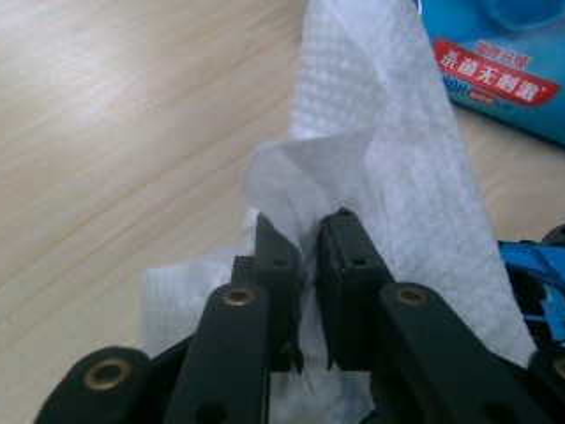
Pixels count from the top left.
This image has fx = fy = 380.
1. what depth is point (18, 16) at
Reply in plain English.
The depth is 214 mm.
2. In this image, which is closer: point (338, 219) or point (59, 152)? Reply in plain English.
Point (338, 219).
3. Estimate depth: point (46, 288). Reply in plain English.
Estimated at 135 mm.
4. what is distance of point (459, 267) to the camera
Reply in plain English.
I'd estimate 92 mm.
5. Distance of point (138, 140) from the lens? Reply in plain English.
Looks like 176 mm.
6. Measure how far point (138, 140) and point (46, 288) are from each other. Reply in plain English.
Approximately 76 mm.
7. Give me the range from the camera to point (486, 121). Reply in plain English.
It's roughly 210 mm from the lens.
